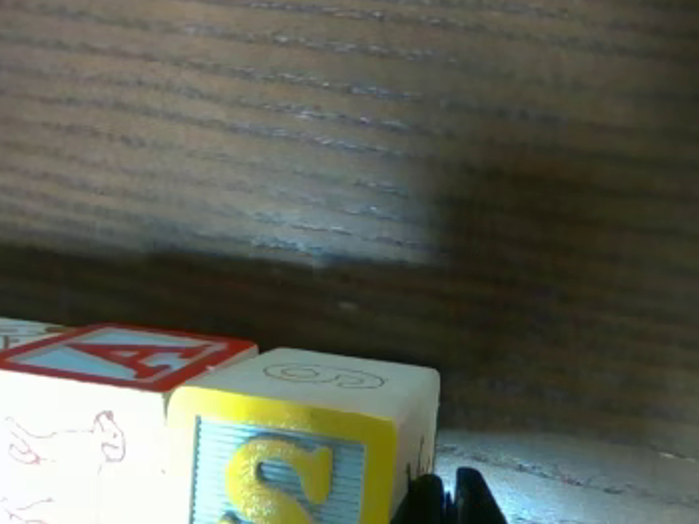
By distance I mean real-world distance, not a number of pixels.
**Question:** Can you estimate how far the spot at (474, 303) is from the spot at (299, 453)? Reply in plain English.
**Answer:** The spot at (299, 453) and the spot at (474, 303) are 39 millimeters apart.

**Question:** In this picture, how far from the camera is the spot at (504, 226)? Reply in plain English.
**Answer:** From the look of it, the spot at (504, 226) is 102 millimeters from the camera.

**Question:** Give me the range from the camera to the spot at (510, 252). Reply in plain English.
**Answer:** Looking through the camera, the spot at (510, 252) is about 102 millimeters away.

**Question:** Is the spot at (666, 6) out past 200 millimeters from the camera? Answer yes or no.
**Answer:** no

**Question:** How much farther than the spot at (299, 453) is the spot at (474, 303) from the camera? Reply in plain English.
**Answer:** Measured from the camera, the spot at (474, 303) sits behind the spot at (299, 453) by 22 millimeters.

